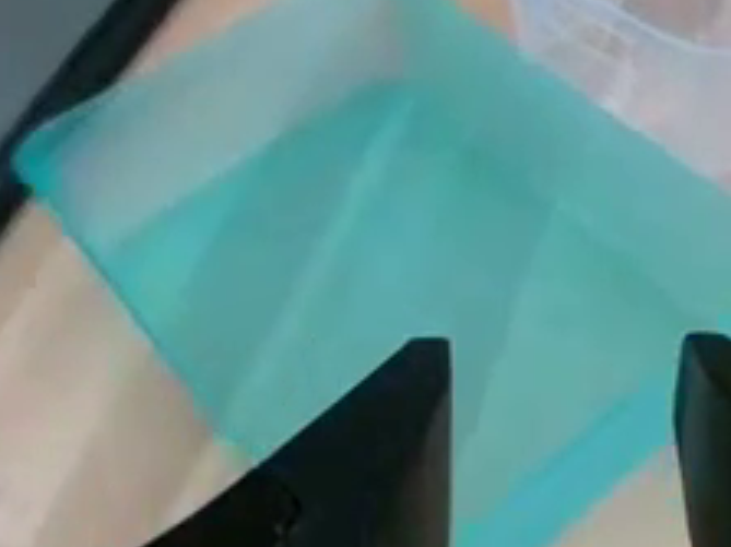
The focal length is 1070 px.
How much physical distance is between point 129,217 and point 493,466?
204mm

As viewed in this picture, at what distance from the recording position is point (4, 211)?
50.6 cm

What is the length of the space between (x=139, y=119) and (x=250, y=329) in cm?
10.4

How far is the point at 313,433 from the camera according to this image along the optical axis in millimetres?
83

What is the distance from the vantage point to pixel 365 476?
2.93 inches

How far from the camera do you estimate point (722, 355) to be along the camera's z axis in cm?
9.8

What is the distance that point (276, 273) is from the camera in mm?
463

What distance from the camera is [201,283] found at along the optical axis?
46.7 centimetres

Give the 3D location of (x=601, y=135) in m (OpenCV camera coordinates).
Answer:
(0.093, -0.054, 0.406)

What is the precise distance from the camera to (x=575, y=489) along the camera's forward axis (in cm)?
34.3

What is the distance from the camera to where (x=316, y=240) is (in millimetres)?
469

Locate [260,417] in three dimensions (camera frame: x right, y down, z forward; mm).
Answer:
(-39, 55, 421)

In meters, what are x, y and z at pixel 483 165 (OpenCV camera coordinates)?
(0.055, -0.049, 0.479)

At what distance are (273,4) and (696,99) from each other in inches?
7.47

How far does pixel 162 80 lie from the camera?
46.1 cm

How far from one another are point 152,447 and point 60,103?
191mm
